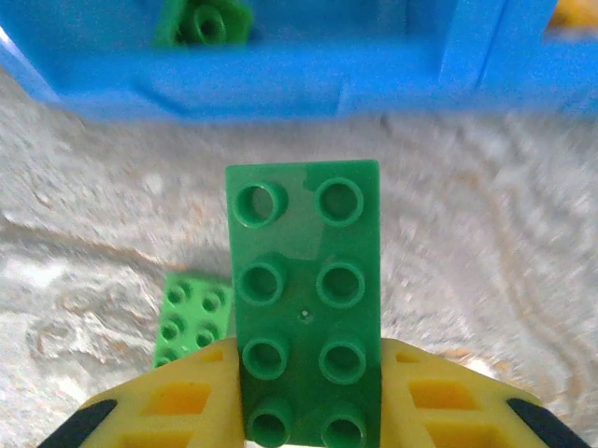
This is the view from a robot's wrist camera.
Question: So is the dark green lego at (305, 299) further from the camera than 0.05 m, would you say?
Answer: yep

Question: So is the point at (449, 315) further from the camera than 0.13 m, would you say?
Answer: yep

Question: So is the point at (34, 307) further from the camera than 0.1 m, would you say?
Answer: yep

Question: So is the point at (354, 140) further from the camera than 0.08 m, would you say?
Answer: yep

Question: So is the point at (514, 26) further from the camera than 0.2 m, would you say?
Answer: nope

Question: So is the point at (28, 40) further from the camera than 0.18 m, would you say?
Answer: nope

